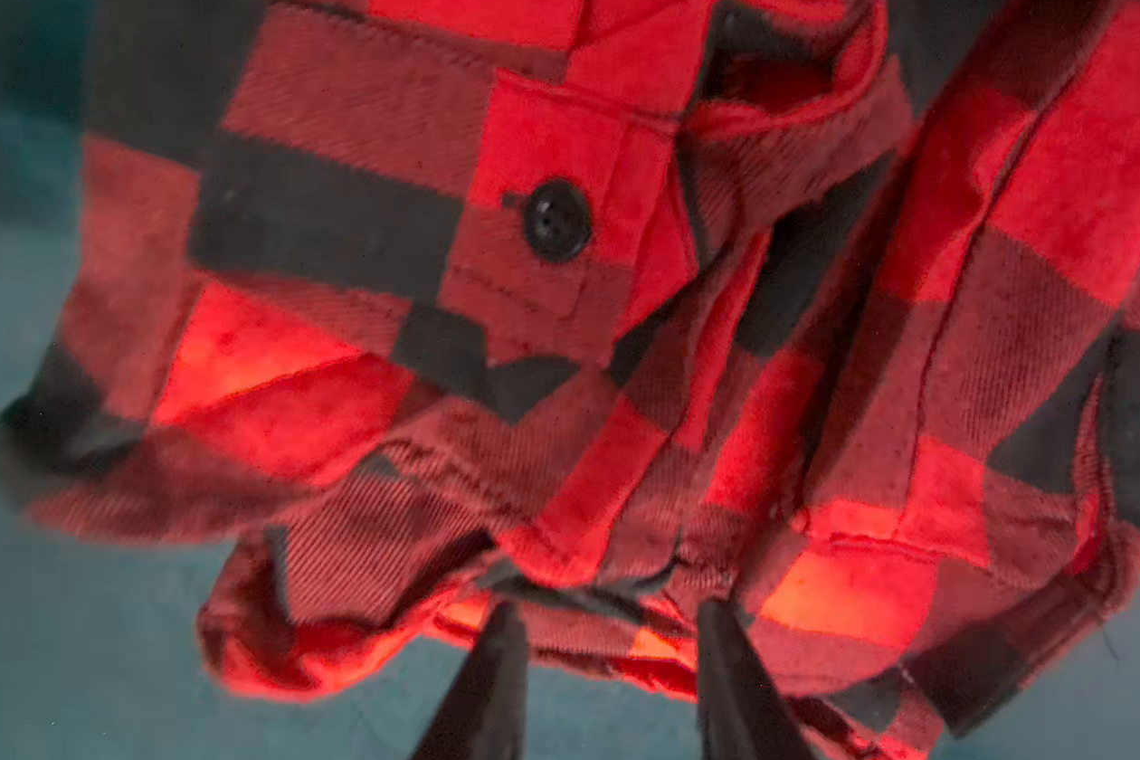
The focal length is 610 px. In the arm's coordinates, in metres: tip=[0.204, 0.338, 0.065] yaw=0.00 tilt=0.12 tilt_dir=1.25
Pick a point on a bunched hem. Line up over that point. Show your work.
Bunched hem: pixel (568, 538)
Where the gripper would land: (580, 551)
Error right in the picture ≈ -0.002 m
Error up in the picture ≈ 0.002 m
Picture right, in the arm's axes = (cos(yaw), sin(yaw)) = (cos(0.00), sin(0.00)) = (1.000, 0.000)
Picture up, in the arm's axes = (-sin(yaw), cos(yaw)) = (0.000, 1.000)
Move = error right × picture right + error up × picture up = -0.002 × (1.000, 0.000) + 0.002 × (0.000, 1.000) = (-0.002, 0.002) m
New position = tip + move = (0.204, 0.338) + (-0.002, 0.002) = (0.202, 0.340) m
Length of the move = √((-0.002)² + 0.002²) = 0.003 m
Lined up already (within 0.02 m)? 0.003 < 0.02, so yes
